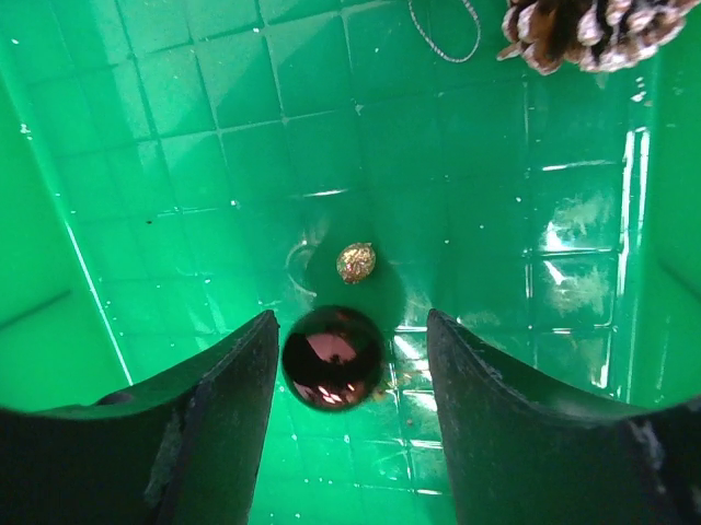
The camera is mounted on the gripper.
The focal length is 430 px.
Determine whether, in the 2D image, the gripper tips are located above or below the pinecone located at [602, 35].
below
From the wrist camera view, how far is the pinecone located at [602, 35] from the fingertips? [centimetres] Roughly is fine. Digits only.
11
